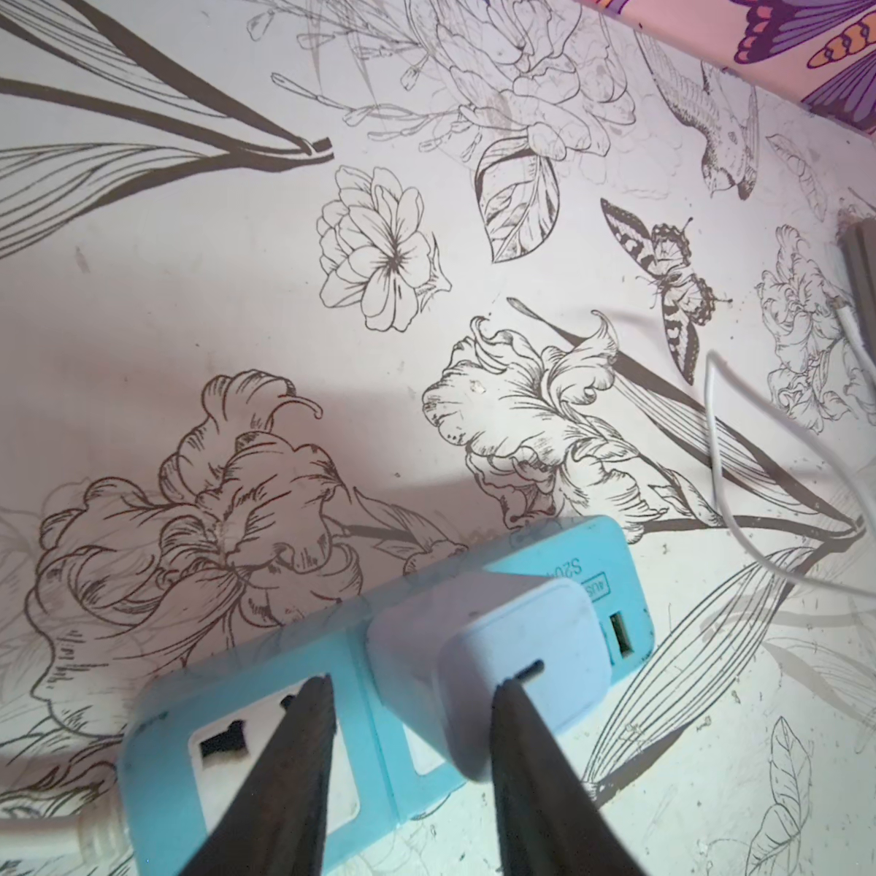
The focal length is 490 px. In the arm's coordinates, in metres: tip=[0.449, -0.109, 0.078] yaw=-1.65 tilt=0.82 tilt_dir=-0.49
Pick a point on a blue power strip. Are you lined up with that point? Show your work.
Blue power strip: at (390, 780)
Where the gripper would land if it went straight down: (405, 702)
Gap right in the picture ≈ 0.011 m (measured parallel to the ground, though from here the point appears left of the landing spot)
Gap up in the picture ≈ -0.024 m
Picture right, in the arm's axes = (cos(yaw), sin(yaw)) = (cos(-1.65), sin(-1.65)) = (-0.079, -0.997)
Picture up, in the arm's axes = (-sin(yaw), cos(yaw)) = (0.997, -0.079)
Move = gap right * picture right + gap up * picture up = 0.011 * (-0.079, -0.997) + (-0.024) * (0.997, -0.079) = (-0.025, -0.009) m
New position = tip + move = (0.449, -0.109) + (-0.025, -0.009) = (0.424, -0.118) m
Length of the move = sqrt((-0.025)^2 + (-0.009)^2) = 0.027 m
Lined up (within 0.02 m)? 0.027 >= 0.02, so no
